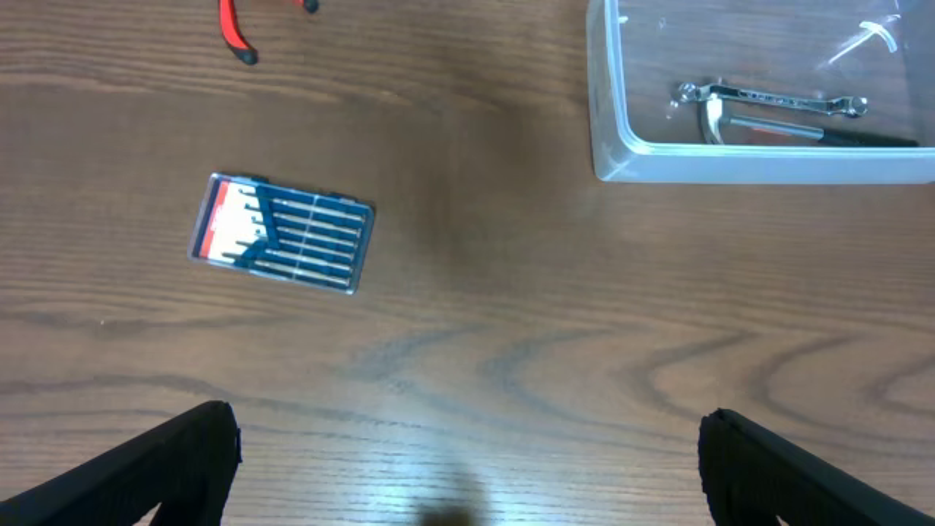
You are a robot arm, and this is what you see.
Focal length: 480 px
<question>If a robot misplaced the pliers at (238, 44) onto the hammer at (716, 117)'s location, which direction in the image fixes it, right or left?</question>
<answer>left</answer>
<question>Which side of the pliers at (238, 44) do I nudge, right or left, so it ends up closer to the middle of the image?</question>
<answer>left</answer>
